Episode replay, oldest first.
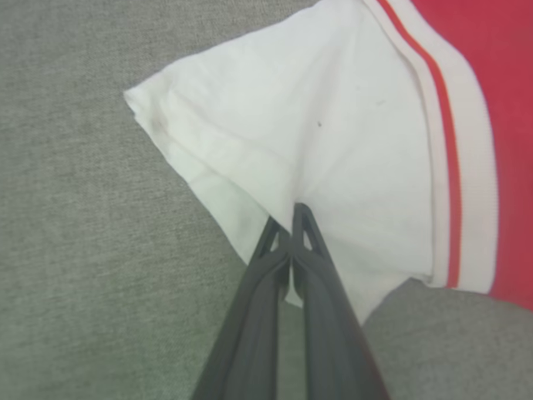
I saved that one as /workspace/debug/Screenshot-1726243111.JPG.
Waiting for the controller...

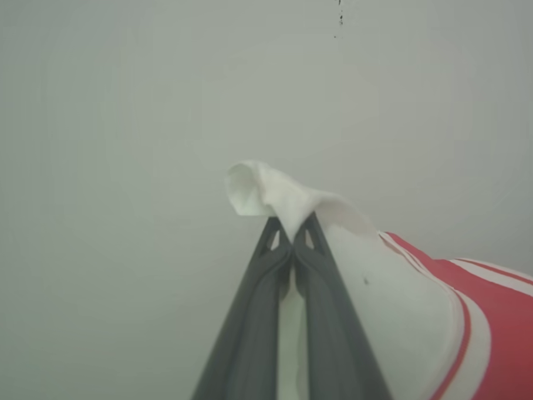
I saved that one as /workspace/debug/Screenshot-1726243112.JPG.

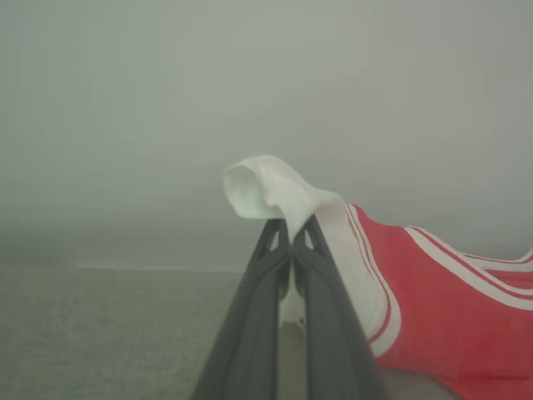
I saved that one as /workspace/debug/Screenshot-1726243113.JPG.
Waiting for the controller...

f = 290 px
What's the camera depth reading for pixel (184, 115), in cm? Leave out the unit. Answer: 27.2
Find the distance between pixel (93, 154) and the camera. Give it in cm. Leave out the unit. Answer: 30.1
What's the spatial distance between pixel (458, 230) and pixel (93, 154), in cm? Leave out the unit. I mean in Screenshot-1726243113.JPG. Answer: 43.9
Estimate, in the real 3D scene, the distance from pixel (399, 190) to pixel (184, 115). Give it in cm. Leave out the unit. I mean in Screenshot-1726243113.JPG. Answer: 24.2
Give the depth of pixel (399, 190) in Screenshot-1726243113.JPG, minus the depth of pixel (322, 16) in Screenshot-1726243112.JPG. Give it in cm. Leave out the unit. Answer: -7.7
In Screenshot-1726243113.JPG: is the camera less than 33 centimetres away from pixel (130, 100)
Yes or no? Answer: yes
